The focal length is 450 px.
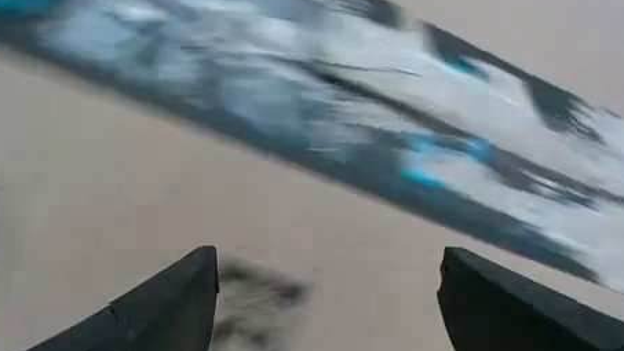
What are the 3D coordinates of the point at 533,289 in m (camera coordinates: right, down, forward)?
(0.040, 0.021, 0.081)

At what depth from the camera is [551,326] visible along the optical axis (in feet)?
0.223

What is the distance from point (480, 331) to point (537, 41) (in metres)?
0.280

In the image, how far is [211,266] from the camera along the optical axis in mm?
97

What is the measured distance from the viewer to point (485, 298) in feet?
0.280

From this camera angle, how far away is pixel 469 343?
0.091 m

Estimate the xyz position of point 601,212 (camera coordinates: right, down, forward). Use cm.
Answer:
(19.5, 2.5, 31.0)

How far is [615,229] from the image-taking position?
0.312m

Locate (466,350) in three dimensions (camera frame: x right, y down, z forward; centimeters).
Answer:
(3.2, 3.6, 9.3)

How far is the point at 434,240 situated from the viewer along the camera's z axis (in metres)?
0.248

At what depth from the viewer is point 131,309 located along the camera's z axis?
0.229 ft

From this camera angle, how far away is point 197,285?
85 millimetres

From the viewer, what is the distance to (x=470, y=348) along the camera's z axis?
9.1cm
